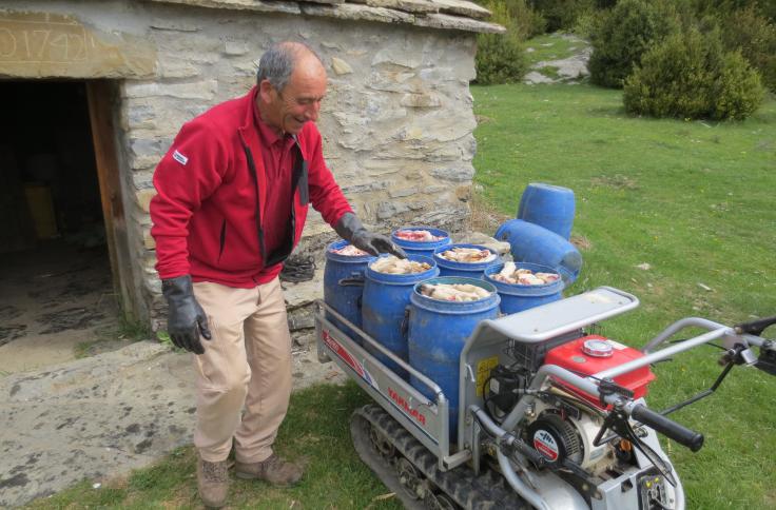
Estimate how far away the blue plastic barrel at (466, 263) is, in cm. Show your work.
Endpoints: (433, 255), (498, 260)
Actual span ≈ 36.4 cm
Apparent span = √((498 − 433)² + (260 − 255)²) = 65 px
Focal length ≈ 560 px
Depth = focal length × actual span ÷ apparent span = 560 × 36.4 ÷ 65 = 313.6 cm
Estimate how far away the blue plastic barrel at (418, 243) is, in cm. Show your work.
Endpoints: (391, 237), (451, 243)
Actual span ≈ 37.3 cm
Apparent span = √((451 − 391)² + (243 − 237)²) = 60 px
Depth = focal length × actual span ÷ apparent span = 560 × 37.3 ÷ 60 = 348.1 cm
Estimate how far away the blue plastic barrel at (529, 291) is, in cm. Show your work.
Endpoints: (486, 281), (563, 281)
Actual span ≈ 38.6 cm
Apparent span = 563 − 486 = 77 px
Depth = focal length × actual span ÷ apparent span = 560 × 38.6 ÷ 77 = 280.7 cm
